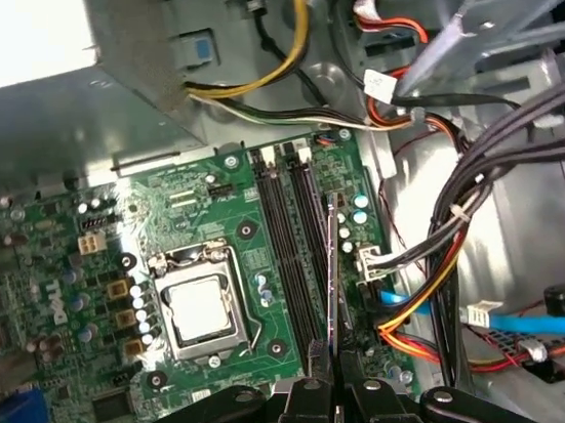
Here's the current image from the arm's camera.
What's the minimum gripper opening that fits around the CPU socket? About 1.9 inches.
